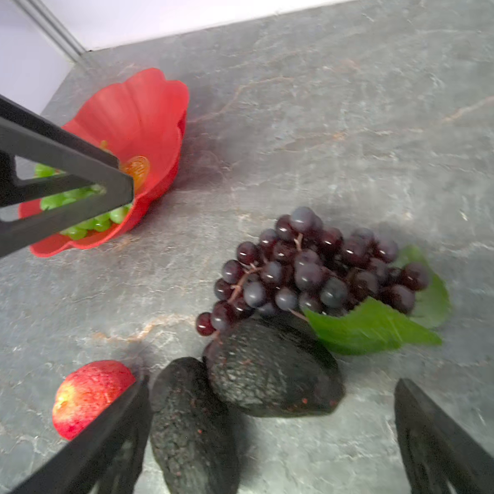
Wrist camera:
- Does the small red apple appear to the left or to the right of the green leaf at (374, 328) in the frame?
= left
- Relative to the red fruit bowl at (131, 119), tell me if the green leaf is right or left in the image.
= right
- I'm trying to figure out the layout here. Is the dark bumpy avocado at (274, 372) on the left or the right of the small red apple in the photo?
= right
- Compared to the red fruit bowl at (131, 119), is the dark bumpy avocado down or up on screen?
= down
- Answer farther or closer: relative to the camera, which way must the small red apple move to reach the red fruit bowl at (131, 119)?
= farther
